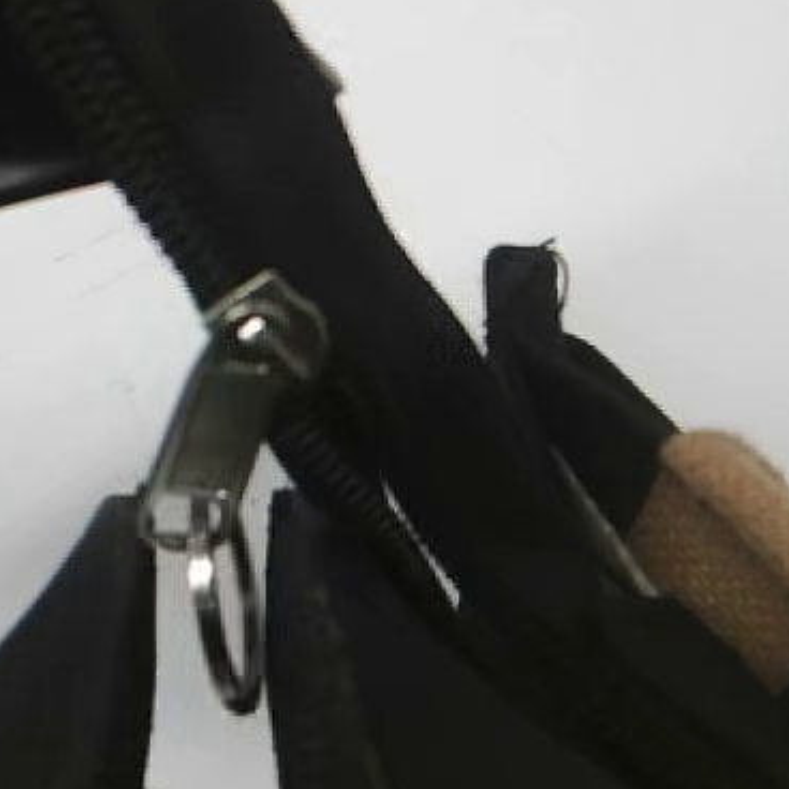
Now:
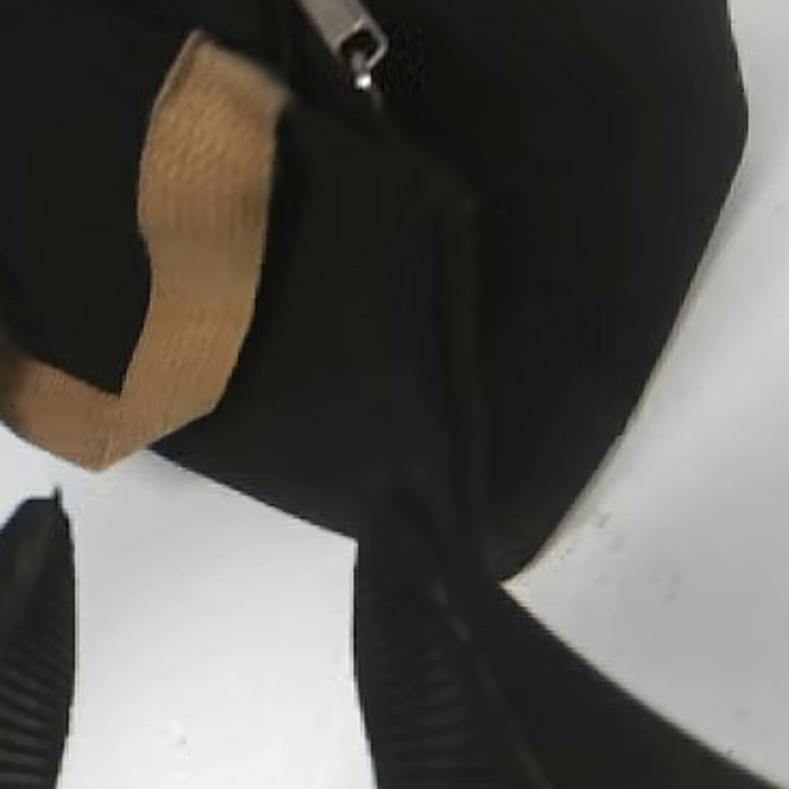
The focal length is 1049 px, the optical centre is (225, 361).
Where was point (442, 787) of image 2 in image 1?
on the gripper
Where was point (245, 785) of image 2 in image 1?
out of view
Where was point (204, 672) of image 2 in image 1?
out of view
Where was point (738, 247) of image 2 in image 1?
out of view
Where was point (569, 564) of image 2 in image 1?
out of view
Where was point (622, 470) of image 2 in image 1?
out of view
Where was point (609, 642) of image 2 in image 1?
out of view
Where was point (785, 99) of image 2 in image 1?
out of view
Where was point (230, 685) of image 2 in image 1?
out of view
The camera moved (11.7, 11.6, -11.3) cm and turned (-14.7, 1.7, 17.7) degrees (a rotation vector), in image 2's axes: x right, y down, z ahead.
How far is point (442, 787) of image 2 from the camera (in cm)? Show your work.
Same point in image 1: it moves with the camera, so can't triangulate
Estimated depth ~ 8.5 cm
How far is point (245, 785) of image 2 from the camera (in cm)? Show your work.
Same point in image 1: out of view, so can't triangulate
Estimated depth ~ 32.4 cm
